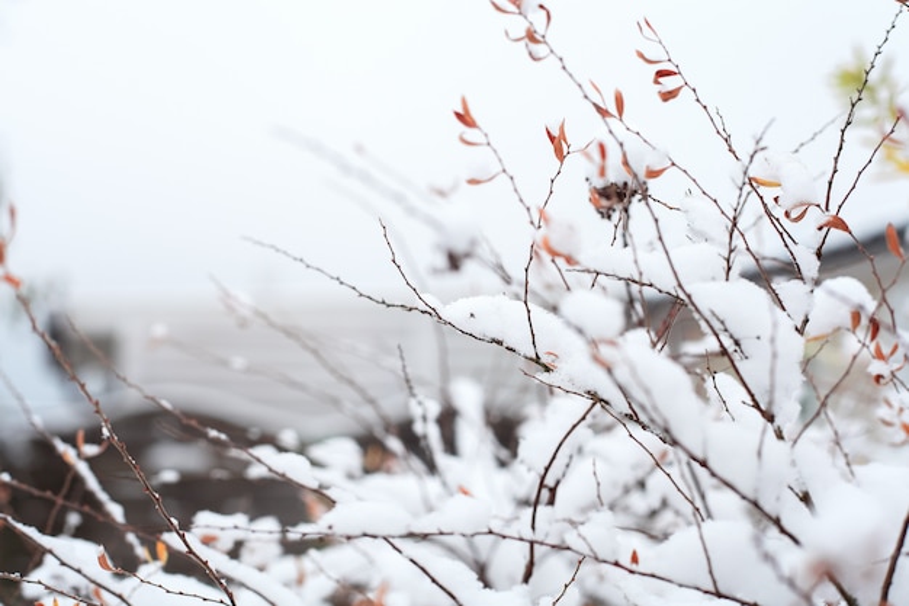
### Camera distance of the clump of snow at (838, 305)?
69.9 cm.

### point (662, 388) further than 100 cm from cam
No.

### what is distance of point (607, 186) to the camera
68.6 cm.

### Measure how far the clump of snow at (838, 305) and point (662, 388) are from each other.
27.0 cm.

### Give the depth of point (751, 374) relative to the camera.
57.9 cm.

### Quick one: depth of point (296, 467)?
76.9 cm.

